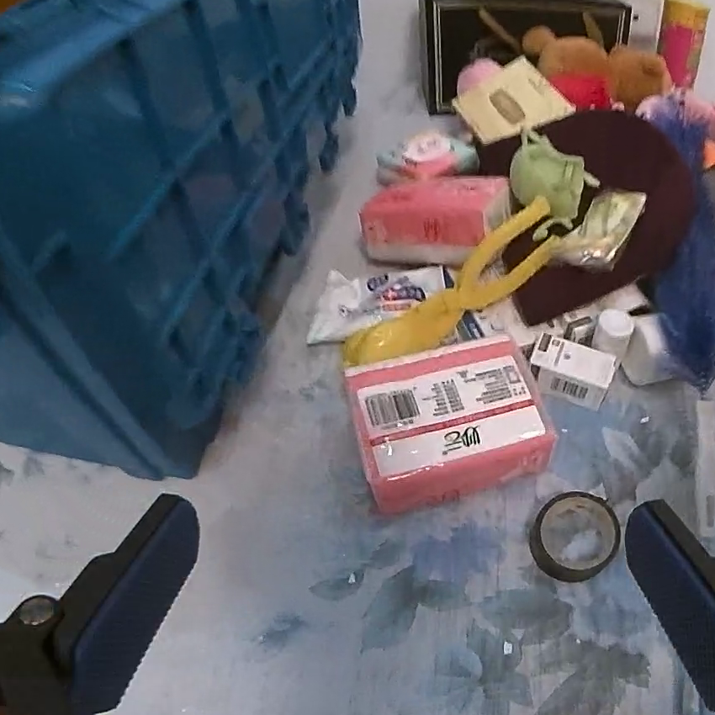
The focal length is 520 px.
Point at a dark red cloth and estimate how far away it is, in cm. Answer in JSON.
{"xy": [621, 149], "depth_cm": 40.8}
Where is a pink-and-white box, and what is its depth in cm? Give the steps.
Position in the image: (448, 422)
Edge pixels: (359, 444), (539, 399)
Size in the image = sqrt((539 - 359)^2 + (444 - 399)^2) = 186 px
Actual size: about 11.5 cm
Distance = focal length * actual size / size in the image = 520 * 11.5 / 186 = 32.2 cm
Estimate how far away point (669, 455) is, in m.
0.335
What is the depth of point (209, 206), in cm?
23.8
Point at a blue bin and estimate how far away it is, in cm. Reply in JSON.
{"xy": [51, 232], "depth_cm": 14.2}
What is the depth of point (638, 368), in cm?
35.7
